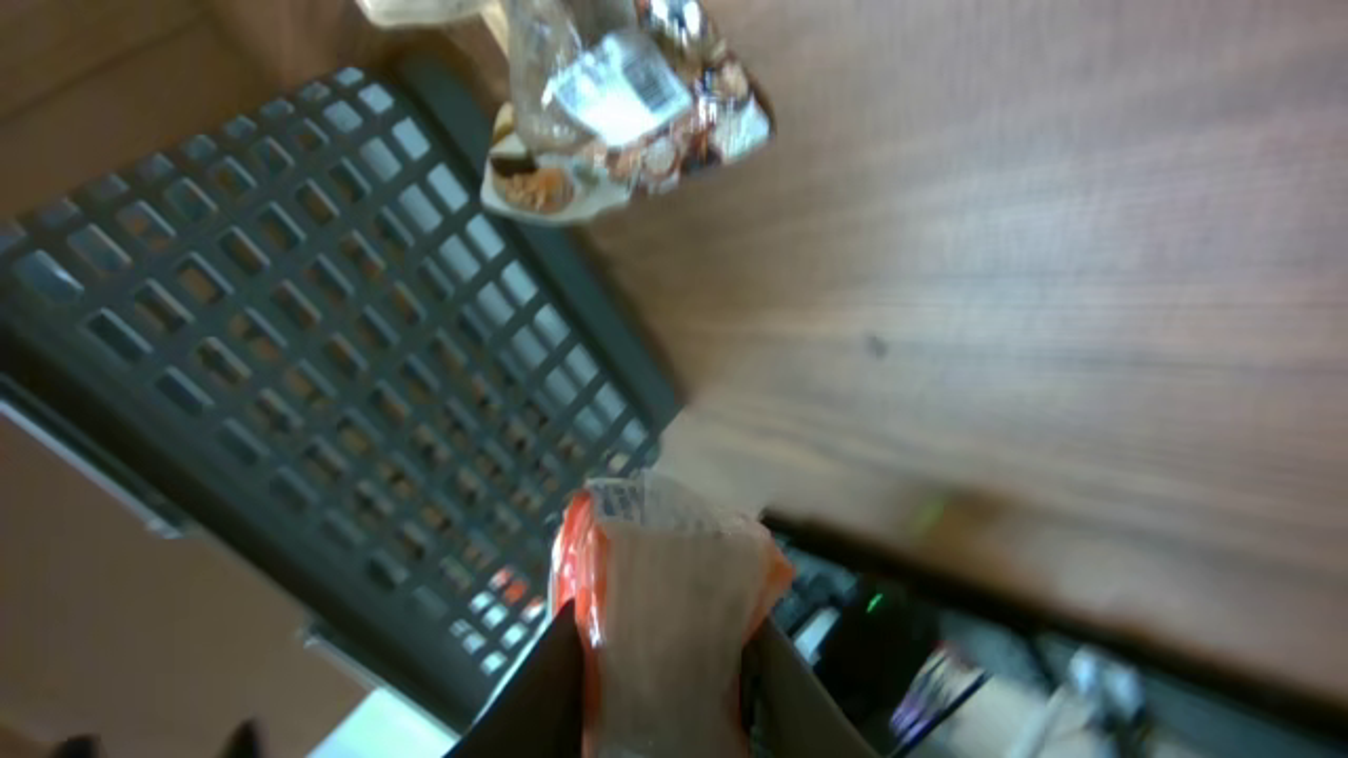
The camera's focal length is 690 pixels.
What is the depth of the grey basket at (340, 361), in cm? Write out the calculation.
Physical size ≈ 26.5 cm
Opposite edges: (201, 523), (484, 138)
Size in the image = √((484 - 201)² + (523 - 138)²) = 478 px
Distance from the camera = focal length × physical size / size in the image = 690 × 26.5 / 478 = 38.3 cm
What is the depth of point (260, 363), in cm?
34.9
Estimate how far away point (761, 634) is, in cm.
7.9
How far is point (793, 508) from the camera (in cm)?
54.0
